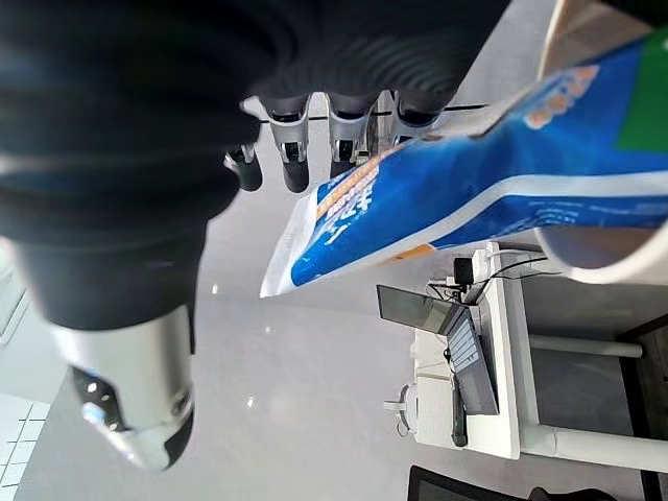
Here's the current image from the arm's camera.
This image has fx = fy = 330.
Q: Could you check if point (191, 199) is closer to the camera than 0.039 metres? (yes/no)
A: No
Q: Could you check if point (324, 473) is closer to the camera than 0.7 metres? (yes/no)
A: No
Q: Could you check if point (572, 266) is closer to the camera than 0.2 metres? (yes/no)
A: Yes
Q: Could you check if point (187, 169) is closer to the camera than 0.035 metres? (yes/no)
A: No
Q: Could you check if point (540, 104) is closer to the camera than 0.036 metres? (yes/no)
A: No
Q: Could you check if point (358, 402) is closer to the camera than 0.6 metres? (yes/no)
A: No
